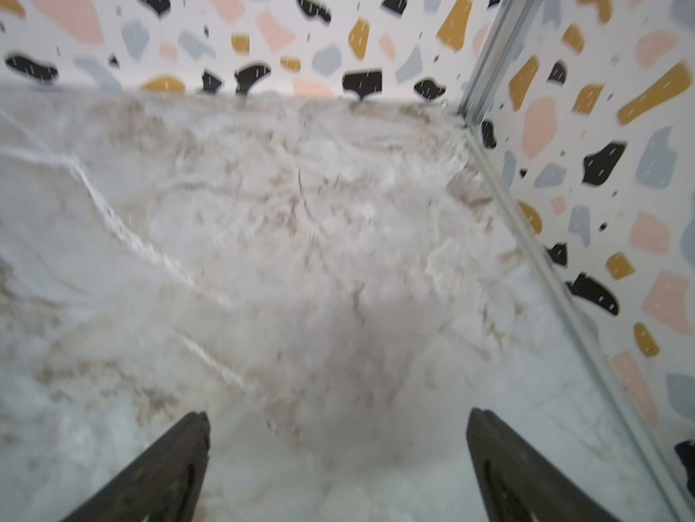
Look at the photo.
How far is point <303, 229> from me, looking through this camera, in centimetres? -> 24.5 cm
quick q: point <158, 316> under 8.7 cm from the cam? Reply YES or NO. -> NO
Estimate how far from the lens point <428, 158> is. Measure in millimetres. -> 324 mm
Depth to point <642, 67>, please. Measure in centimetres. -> 23.9 cm
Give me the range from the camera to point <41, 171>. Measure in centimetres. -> 24.8 cm
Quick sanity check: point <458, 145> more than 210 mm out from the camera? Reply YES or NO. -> YES
